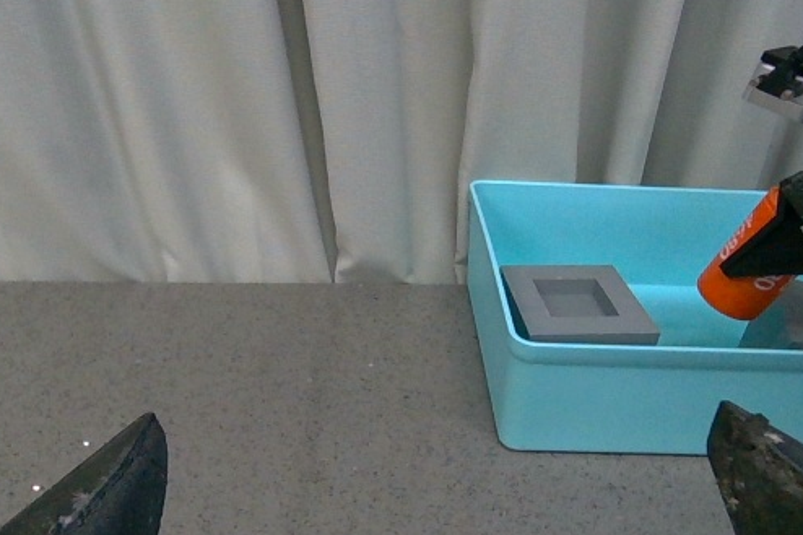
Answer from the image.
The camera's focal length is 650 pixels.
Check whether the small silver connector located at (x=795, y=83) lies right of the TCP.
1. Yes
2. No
1. Yes
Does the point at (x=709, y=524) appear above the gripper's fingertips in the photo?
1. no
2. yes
1. no
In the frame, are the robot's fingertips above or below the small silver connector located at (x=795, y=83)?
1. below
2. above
1. below
